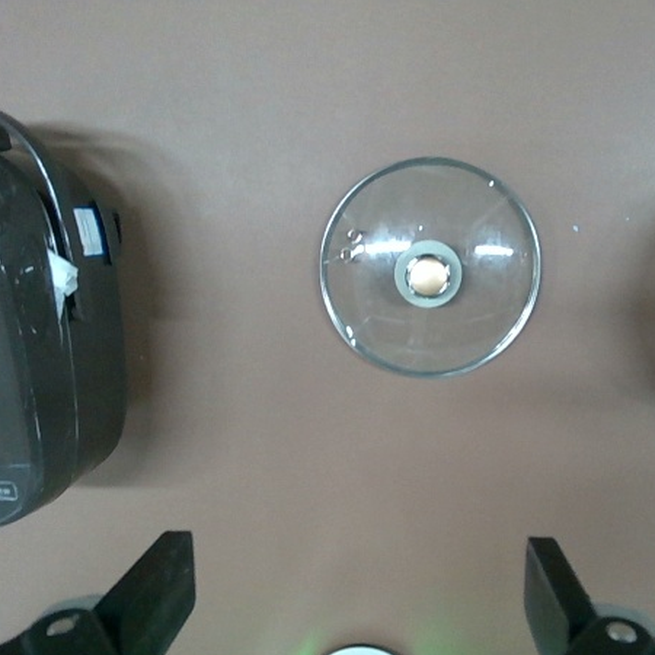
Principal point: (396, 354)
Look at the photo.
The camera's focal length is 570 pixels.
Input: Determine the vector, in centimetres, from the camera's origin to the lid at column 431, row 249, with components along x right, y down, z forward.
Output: [3.6, -10.7, 58.1]
